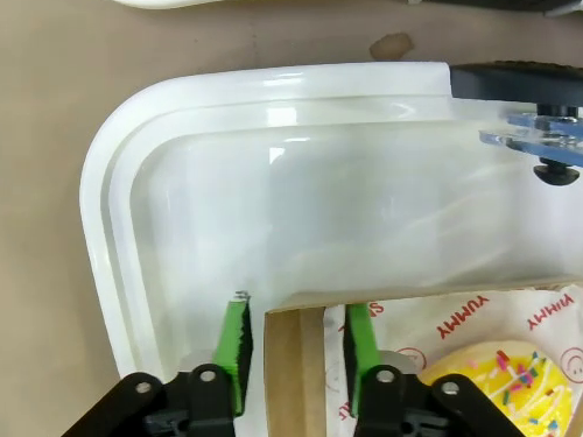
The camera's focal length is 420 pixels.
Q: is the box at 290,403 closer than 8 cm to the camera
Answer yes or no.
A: no
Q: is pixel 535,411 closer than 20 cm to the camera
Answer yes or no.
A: yes
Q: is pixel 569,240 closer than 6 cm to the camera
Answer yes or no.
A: no
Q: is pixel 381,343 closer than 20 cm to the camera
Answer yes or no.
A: yes
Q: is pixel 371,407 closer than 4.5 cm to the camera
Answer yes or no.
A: no
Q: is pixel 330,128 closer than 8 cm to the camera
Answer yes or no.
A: no
